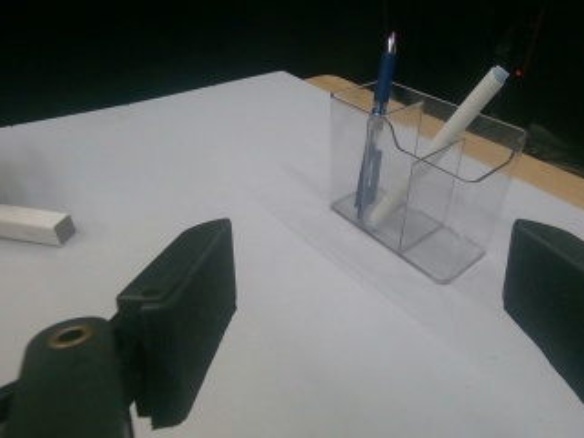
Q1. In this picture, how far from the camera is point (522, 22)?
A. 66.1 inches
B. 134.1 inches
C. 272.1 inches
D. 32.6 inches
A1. A.

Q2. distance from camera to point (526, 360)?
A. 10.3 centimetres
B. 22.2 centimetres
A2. B.

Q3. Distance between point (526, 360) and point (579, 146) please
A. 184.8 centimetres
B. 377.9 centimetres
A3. A.

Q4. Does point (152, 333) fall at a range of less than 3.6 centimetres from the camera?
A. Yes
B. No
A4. B.

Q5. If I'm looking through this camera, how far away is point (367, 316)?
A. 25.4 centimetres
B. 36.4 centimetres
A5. A.

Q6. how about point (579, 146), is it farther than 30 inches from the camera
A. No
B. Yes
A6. B.

